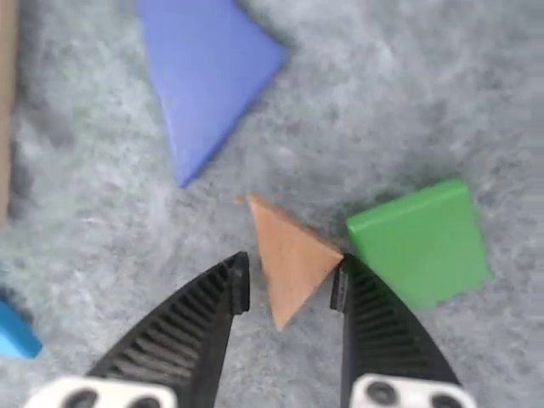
The 3D distance between the green wooden square at (419, 243) and the spot at (56, 61) comes to 11.6cm.
Measured point to point, the spot at (334, 91) and the spot at (279, 60) are 1.8cm apart.
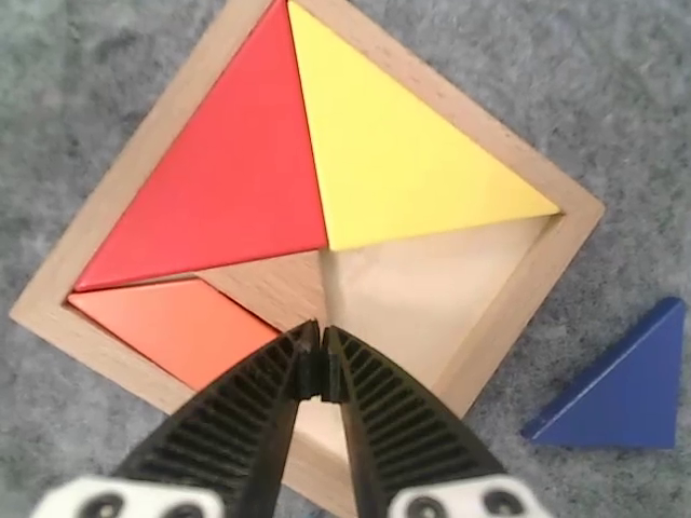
The 3D distance between the square wooden tray at (545, 259) and the yellow triangle at (400, 162) comes to 5.4cm.
Measured point to point, the red triangle at (216, 205) and the spot at (34, 392) are 7.9cm apart.
